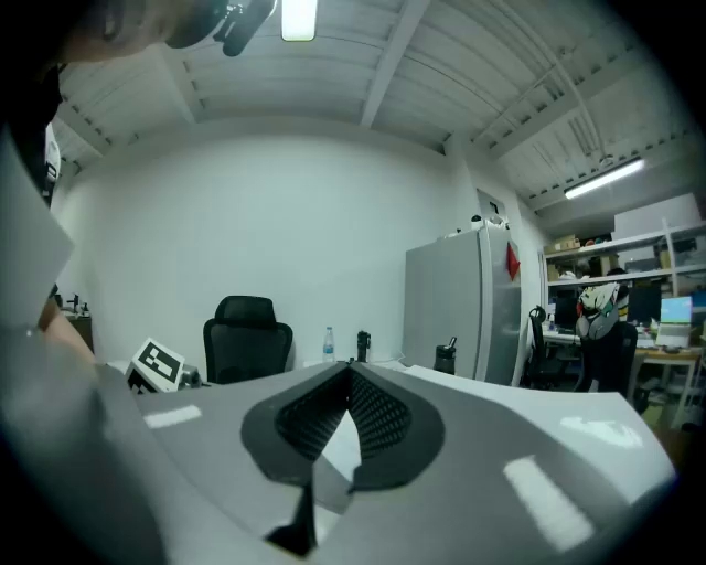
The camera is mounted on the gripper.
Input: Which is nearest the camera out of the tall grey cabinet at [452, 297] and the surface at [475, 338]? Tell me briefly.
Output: The surface at [475, 338], it seems.
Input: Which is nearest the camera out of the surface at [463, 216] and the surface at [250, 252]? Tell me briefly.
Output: The surface at [250, 252], it seems.
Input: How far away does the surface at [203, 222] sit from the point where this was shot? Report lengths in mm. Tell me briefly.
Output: Looks like 890 millimetres.
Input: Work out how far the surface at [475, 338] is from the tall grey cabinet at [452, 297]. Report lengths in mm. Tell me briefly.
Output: Best guess: 216 millimetres.
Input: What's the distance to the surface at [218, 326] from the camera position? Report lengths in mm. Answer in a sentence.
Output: I'd estimate 789 millimetres.
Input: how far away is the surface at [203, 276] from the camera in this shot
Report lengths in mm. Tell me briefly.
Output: Depth: 871 millimetres.
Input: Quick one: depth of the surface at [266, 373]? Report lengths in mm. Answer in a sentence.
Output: I'd say 802 millimetres.
